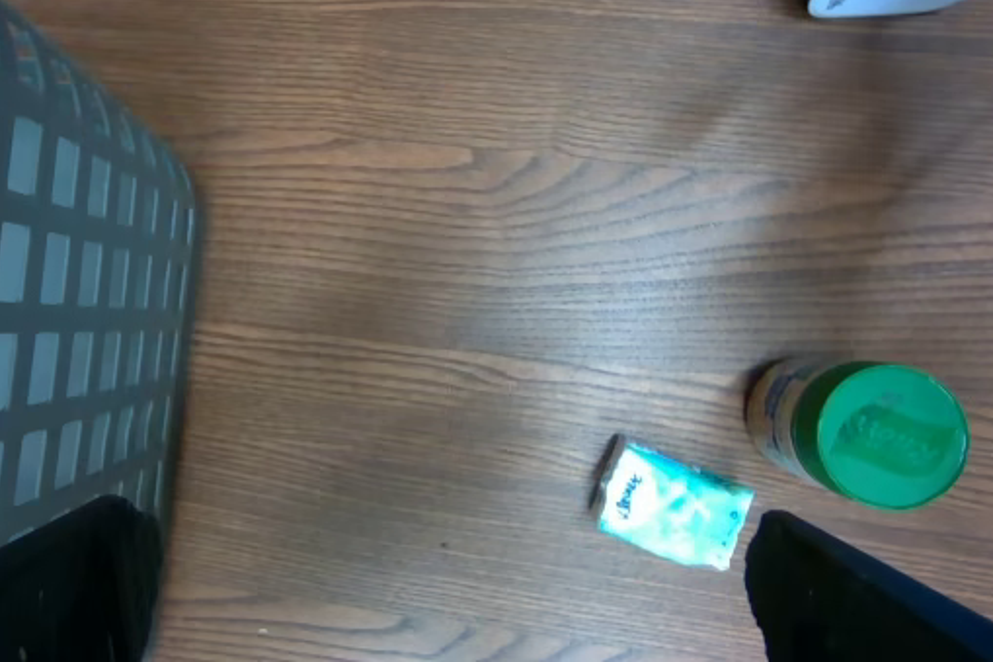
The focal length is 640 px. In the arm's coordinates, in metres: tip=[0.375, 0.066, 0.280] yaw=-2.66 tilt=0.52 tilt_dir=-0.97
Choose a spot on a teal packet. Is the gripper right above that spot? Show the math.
Teal packet: pixel (668, 506)
Spot straight below the gripper: (477, 396)
Error right in the image ≈ 0.105 m
Error up in the image ≈ -0.056 m
Image right, in the arm's axes = (cos(yaw), sin(yaw)) = (cos(-2.66), sin(-2.66)) = (-0.886, -0.463)
Image up, in the arm's axes = (-sin(yaw), cos(yaw)) = (0.463, -0.886)
Move = error right × image right + error up × image up = 0.105 × (-0.886, -0.463) + (-0.056) × (0.463, -0.886) = (-0.119, 0.001) m
Target = tip + move = (0.375, 0.066) + (-0.119, 0.001) = (0.256, 0.067) m
Length of the move = √((-0.119)² + 0.001²) = 0.119 m
Lined up (within 0.02 m)? 0.119 ≥ 0.02, so no
